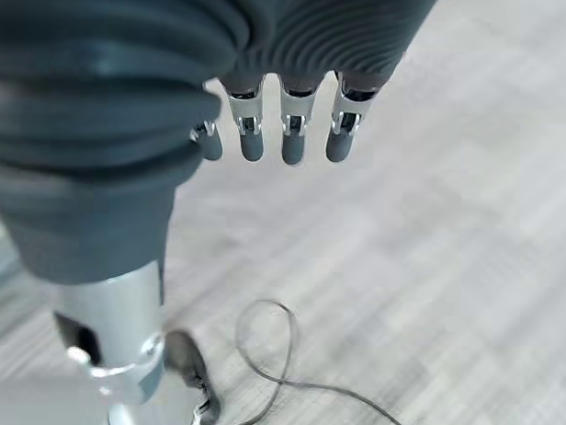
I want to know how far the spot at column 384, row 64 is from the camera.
3.4 in

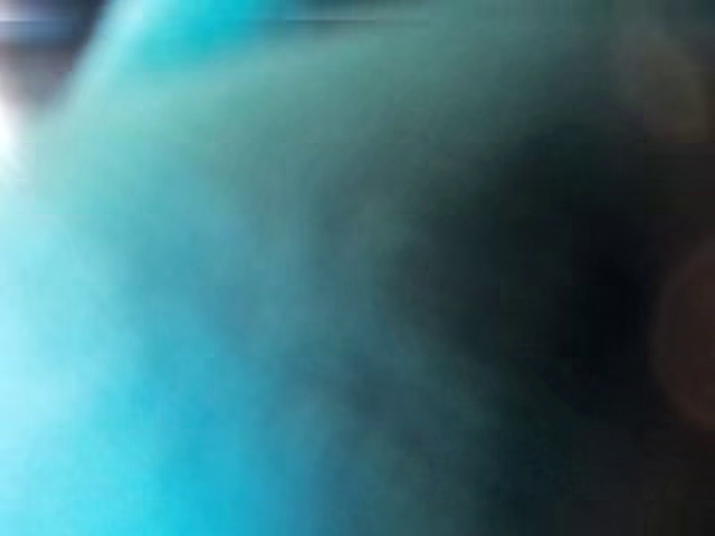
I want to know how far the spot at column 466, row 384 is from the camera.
3.5 in

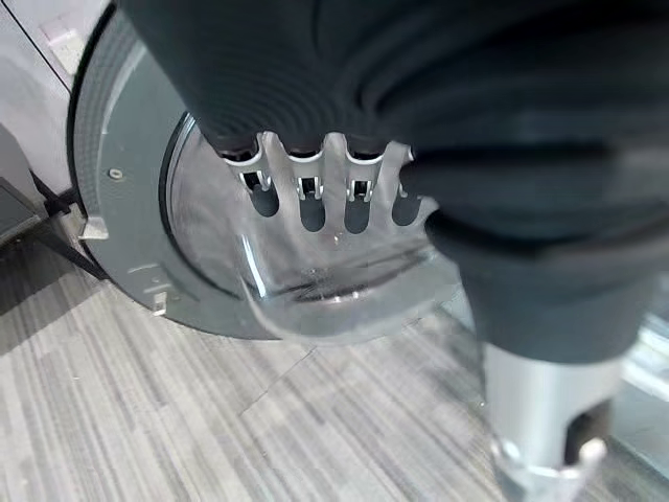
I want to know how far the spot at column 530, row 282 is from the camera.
2.6 in

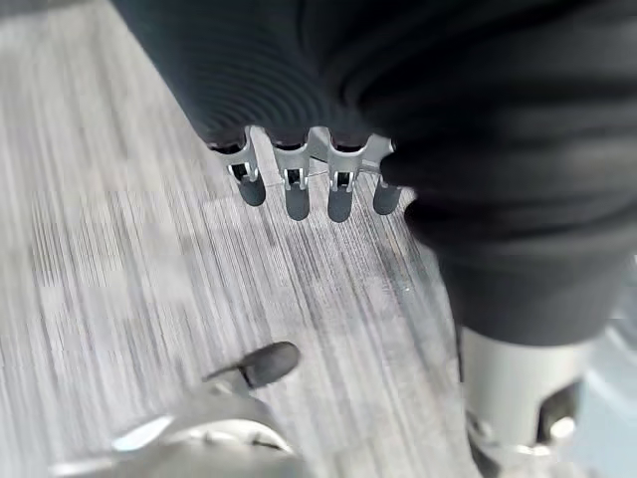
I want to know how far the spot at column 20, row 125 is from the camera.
22.8 in

